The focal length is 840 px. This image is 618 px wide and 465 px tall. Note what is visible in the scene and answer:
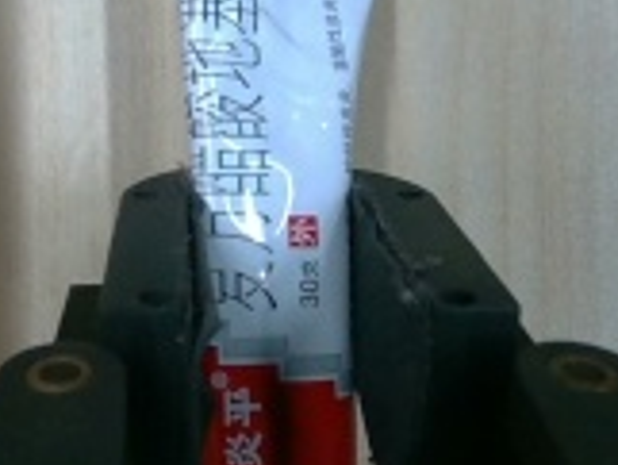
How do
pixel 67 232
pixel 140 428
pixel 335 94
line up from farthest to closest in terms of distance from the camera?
pixel 67 232 > pixel 335 94 > pixel 140 428

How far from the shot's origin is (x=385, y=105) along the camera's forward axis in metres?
0.12

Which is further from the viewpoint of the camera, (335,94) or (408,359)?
(335,94)

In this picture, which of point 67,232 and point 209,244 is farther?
point 67,232

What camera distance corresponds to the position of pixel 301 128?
0.299ft

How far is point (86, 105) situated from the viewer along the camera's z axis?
12.2cm

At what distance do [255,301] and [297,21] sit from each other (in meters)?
0.03

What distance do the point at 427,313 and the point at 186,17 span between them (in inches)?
1.73

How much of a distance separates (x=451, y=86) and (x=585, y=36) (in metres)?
0.02

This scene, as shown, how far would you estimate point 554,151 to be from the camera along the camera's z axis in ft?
0.41

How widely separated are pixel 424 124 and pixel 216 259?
50 millimetres

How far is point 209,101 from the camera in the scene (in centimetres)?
8.9

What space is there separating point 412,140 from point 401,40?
15mm

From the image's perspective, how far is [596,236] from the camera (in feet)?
0.41

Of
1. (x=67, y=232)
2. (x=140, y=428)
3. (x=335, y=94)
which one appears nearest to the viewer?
(x=140, y=428)

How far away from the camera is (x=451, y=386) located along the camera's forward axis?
66mm

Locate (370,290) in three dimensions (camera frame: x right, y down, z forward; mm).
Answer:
(6, 5, 82)

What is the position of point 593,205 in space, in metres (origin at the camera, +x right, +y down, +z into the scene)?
(0.040, -0.004, 0.125)

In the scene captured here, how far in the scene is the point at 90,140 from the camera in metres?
0.12

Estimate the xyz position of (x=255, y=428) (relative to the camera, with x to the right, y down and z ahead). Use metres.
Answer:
(-0.006, 0.020, 0.085)

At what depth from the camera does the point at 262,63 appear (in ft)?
0.30

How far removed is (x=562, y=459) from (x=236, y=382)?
37 mm
